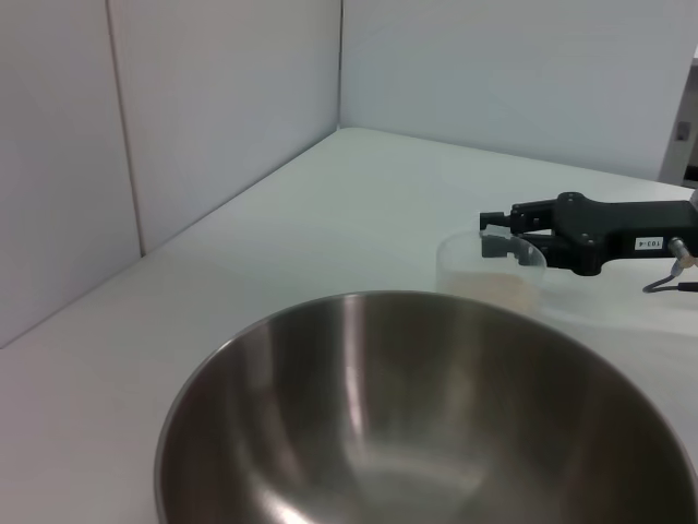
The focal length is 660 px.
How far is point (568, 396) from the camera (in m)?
0.353
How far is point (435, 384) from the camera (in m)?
0.390
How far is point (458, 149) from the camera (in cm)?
81.6
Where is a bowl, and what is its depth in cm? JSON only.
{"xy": [386, 408], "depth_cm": 39.1}
